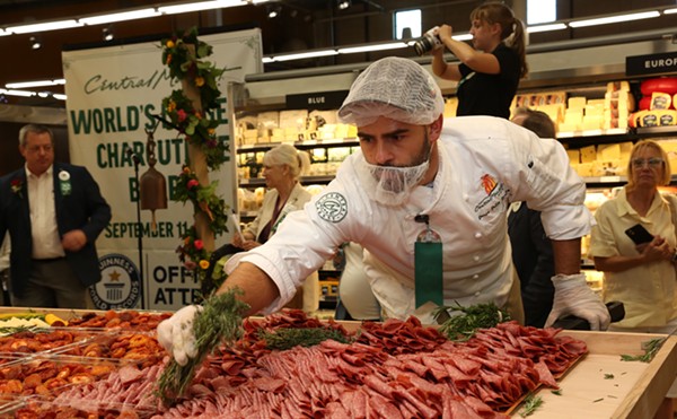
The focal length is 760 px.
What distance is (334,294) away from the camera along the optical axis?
723 centimetres

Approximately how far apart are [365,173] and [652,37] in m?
3.88

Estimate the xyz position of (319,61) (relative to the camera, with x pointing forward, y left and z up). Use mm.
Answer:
(20109, 493, 3915)

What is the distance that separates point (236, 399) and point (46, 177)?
183 inches

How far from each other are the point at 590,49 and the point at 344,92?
6.88ft

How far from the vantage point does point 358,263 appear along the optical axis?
3.83 meters

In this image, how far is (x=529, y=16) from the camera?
49.5 feet

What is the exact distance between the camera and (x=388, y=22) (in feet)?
64.5

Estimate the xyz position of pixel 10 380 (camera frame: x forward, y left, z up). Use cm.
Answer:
(215, 93, -48)

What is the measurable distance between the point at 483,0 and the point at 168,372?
1734 centimetres

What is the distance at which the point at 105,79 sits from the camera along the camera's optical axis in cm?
838

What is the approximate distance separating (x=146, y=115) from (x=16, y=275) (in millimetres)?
2872

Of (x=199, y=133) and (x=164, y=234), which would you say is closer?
(x=199, y=133)

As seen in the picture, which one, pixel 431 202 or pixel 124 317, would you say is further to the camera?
pixel 124 317

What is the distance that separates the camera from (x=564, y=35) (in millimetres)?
17312

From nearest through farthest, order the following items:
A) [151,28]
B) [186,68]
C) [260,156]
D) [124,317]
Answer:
[124,317] < [186,68] < [260,156] < [151,28]

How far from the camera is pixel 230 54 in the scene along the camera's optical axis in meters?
7.63

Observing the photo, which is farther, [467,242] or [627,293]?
[627,293]

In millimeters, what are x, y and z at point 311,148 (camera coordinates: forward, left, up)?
(7371, 257, 591)

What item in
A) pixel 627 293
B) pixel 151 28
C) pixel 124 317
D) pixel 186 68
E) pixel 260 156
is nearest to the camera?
pixel 124 317

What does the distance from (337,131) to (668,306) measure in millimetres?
3400

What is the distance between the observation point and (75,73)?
28.3 ft

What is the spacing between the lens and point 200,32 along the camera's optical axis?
7883 mm
